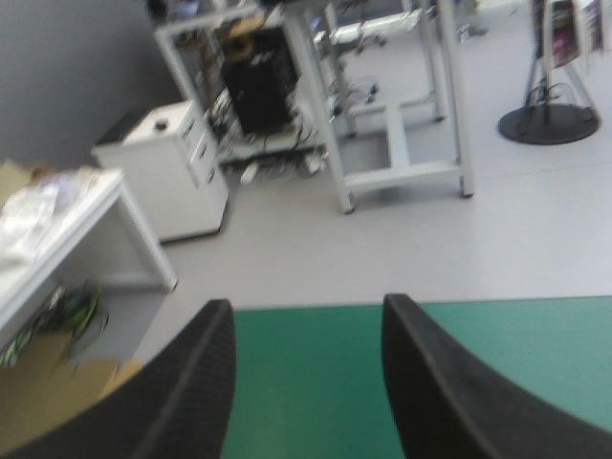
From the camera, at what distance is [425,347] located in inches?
3.48

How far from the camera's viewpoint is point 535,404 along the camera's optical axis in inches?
2.78

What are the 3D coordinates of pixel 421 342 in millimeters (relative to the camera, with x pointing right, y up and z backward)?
(23, -26, -90)

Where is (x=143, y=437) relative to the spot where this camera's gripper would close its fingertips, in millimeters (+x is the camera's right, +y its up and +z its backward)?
(-23, 1, 56)

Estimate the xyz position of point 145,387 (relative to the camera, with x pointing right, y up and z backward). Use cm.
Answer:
(-2.6, -3.0, -7.9)

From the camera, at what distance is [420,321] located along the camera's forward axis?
10.0cm

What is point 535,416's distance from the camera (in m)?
0.067

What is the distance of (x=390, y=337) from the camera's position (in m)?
0.107

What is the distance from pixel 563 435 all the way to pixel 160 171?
1584 millimetres

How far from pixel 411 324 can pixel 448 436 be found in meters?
0.029

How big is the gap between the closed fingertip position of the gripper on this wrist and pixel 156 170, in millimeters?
1520

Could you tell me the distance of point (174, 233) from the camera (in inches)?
66.34

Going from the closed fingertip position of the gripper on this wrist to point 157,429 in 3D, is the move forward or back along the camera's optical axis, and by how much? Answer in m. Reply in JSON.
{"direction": "back", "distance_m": 0.054}

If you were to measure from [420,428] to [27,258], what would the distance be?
1028 millimetres

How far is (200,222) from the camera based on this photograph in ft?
5.459

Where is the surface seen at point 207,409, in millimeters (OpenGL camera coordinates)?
(-18, -40, -92)

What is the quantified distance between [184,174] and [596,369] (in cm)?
131.6

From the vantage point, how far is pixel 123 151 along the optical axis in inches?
59.96

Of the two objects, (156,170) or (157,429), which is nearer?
(157,429)

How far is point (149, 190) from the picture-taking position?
5.234 feet

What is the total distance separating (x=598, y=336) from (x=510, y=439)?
53.3cm
